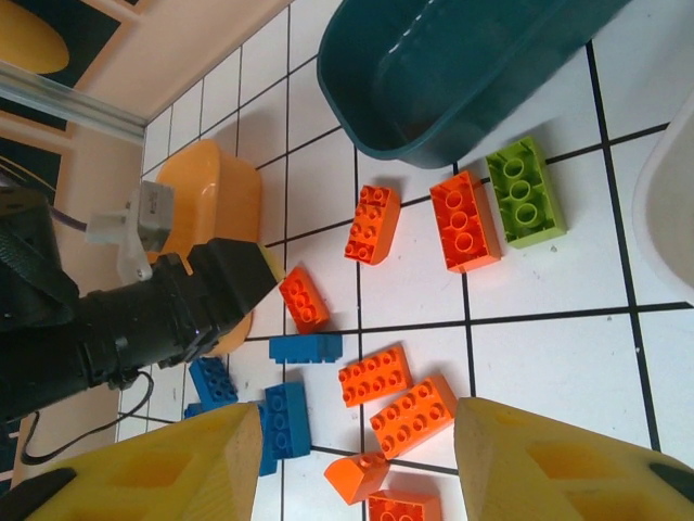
1. Quick one: depth of the white tray @ <667, 207> (m)? Number only.
0.202
2. Who's closer to the camera, the spot at pixel <140, 73> or the spot at pixel <679, 378>?
spot at pixel <679, 378>
3. Can you measure the white tray @ <667, 207> to the spot at pixel <399, 246> (m)? Number only.
0.184
4. How much larger is the depth of the spot at pixel <399, 246> than that of the spot at pixel <233, 499> (m)? Number only.
0.275
5. Is the gap between the camera and the spot at pixel <239, 502> smaller than 0.1 m?
yes
